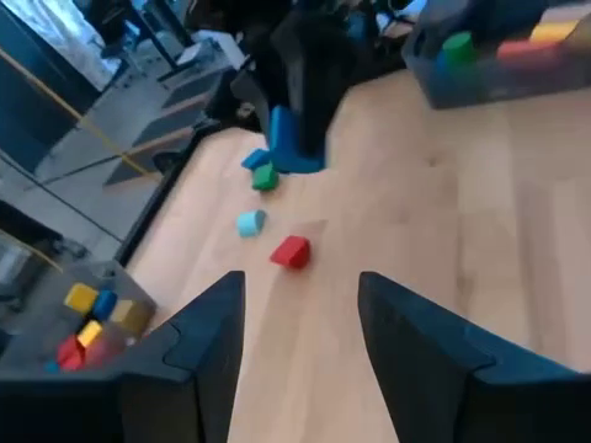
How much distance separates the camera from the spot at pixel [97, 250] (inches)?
Approx. 105.9 inches
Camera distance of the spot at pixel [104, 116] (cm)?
Approx. 447.3 centimetres
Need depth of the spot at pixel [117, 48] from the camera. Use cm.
Approx. 430.6 centimetres
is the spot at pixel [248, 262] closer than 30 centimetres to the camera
No
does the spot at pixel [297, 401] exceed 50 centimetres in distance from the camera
No
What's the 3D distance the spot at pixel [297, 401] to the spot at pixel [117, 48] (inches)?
Approx. 193.3 inches
